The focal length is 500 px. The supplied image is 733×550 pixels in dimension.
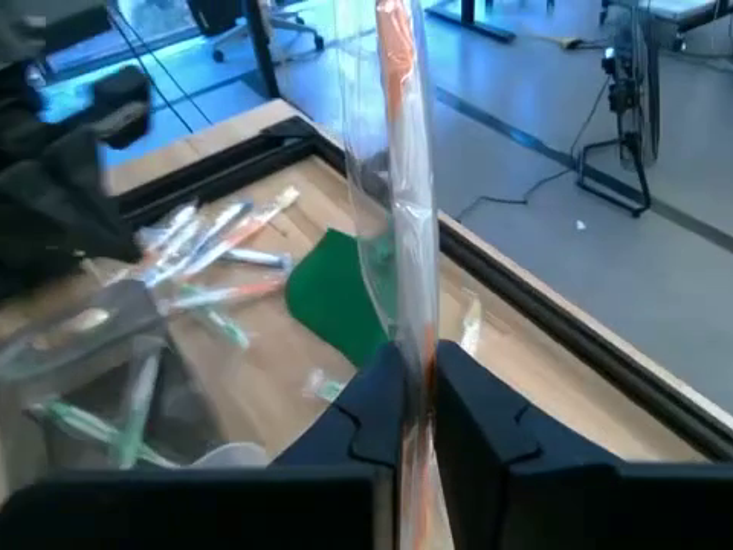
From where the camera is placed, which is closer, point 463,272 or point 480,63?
point 463,272

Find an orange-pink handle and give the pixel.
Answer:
(397,57)

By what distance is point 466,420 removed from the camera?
0.070 meters

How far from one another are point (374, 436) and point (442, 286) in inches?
16.80

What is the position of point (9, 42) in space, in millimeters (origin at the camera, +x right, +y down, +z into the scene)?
(-175, -114, 241)

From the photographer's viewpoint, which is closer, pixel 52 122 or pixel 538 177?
pixel 52 122

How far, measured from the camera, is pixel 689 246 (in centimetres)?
166.8

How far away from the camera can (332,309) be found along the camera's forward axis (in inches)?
17.91

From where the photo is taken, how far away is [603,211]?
183.2 centimetres

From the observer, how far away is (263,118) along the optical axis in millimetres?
731

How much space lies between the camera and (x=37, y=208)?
0.868 ft

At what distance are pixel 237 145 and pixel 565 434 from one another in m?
0.677

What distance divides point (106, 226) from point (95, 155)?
45 millimetres

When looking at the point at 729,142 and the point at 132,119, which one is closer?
the point at 132,119

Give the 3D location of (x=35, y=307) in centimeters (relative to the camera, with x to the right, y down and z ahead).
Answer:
(-34.7, 3.4, 51.7)

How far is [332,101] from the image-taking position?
266.7 centimetres

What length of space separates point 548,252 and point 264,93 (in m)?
1.858

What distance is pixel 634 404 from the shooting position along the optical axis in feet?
1.240
